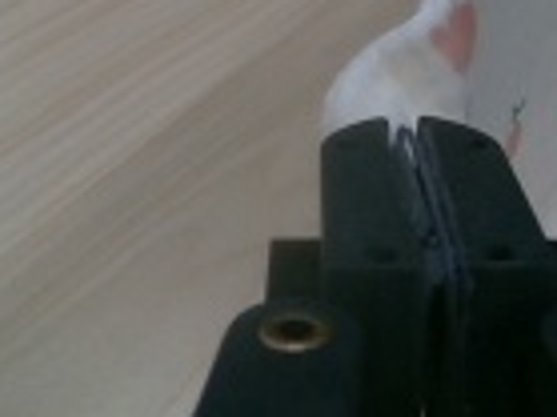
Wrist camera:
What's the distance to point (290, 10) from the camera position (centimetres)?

32.4

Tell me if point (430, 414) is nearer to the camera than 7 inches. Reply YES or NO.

YES

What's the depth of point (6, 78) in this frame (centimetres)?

28.5

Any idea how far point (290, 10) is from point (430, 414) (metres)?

0.256

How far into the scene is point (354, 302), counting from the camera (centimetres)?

7.9

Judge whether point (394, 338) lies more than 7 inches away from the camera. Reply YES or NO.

NO

